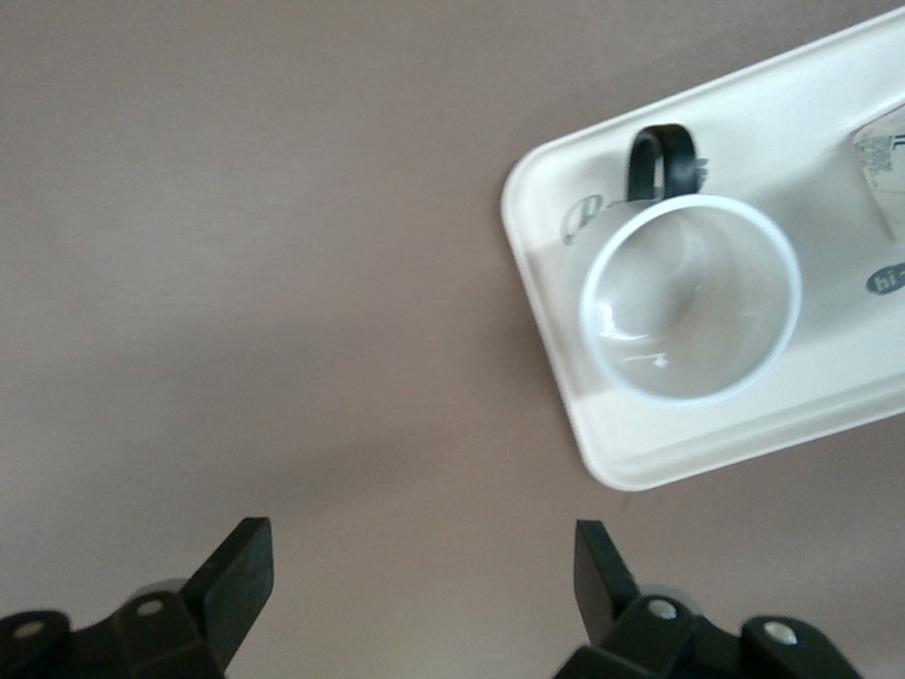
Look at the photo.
The arm's lateral step to align the jaws with the cup near (x=692, y=300) is 148 millimetres to the right.
Ignoring sideways offset, the cup near (x=692, y=300) is ahead of the fingertips along the gripper's axis by 165 millimetres.
